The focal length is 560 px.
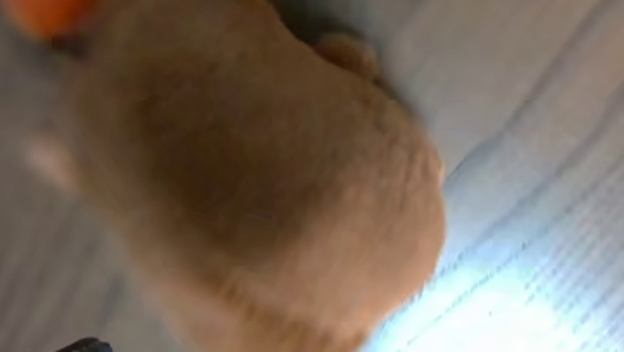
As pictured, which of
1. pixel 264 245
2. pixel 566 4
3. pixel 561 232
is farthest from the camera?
pixel 561 232

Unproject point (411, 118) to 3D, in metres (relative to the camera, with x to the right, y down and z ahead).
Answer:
(0.034, -0.020, 0.190)

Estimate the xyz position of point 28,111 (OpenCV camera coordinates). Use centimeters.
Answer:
(-8.9, -2.1, 19.0)

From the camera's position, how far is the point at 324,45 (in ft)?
0.596

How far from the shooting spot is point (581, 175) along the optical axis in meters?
0.195

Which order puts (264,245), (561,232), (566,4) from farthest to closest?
1. (561,232)
2. (566,4)
3. (264,245)

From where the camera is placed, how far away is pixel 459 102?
0.618 feet

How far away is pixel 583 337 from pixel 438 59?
127 millimetres

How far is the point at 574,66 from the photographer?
18.5cm

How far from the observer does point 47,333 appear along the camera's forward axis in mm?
210

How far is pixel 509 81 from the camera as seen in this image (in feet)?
0.612

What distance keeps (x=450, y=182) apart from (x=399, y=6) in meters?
0.063

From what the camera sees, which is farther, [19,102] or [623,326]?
[623,326]

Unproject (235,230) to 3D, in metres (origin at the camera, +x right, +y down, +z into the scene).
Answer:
(-0.018, 0.013, 0.135)

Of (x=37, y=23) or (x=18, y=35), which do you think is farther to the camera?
(x=18, y=35)

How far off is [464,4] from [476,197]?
67mm

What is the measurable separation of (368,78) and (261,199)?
6.8 centimetres

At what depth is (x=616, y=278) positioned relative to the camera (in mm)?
206

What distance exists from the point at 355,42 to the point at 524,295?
115mm

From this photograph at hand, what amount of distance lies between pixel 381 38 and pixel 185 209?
0.088 m

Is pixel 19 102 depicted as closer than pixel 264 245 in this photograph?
No

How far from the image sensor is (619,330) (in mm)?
212

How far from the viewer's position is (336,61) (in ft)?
0.591
